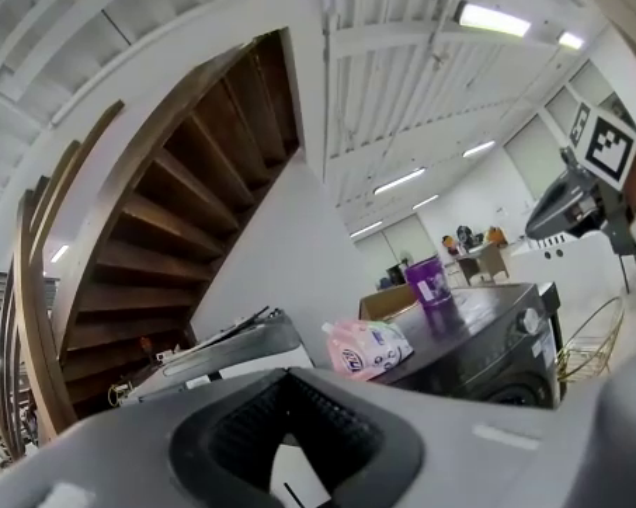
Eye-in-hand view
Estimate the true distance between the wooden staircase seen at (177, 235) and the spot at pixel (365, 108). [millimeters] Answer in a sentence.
The distance separating the wooden staircase seen at (177, 235) and the spot at pixel (365, 108) is roughly 2218 mm.
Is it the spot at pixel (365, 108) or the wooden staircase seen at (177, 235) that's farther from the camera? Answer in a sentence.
Of the spot at pixel (365, 108) and the wooden staircase seen at (177, 235), the more distant from the viewpoint is the spot at pixel (365, 108).
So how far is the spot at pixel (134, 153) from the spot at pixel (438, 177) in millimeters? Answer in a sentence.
In the real scene, the spot at pixel (134, 153) and the spot at pixel (438, 177) are separated by 5636 mm, point to point.
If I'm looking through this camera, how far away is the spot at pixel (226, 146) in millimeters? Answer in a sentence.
The spot at pixel (226, 146) is at a depth of 1262 mm.
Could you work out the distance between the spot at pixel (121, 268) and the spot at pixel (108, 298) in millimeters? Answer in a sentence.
The Euclidean distance from the spot at pixel (121, 268) to the spot at pixel (108, 298) measures 218 mm.
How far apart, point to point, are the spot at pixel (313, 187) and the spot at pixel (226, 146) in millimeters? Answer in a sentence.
Between the spot at pixel (313, 187) and the spot at pixel (226, 146), the distance is 962 mm.
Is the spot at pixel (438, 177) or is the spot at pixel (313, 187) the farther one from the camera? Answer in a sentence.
Given the spot at pixel (438, 177) and the spot at pixel (313, 187), the farther one from the lens is the spot at pixel (438, 177).
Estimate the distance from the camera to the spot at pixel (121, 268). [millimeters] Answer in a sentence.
The spot at pixel (121, 268) has a depth from the camera of 787 mm.
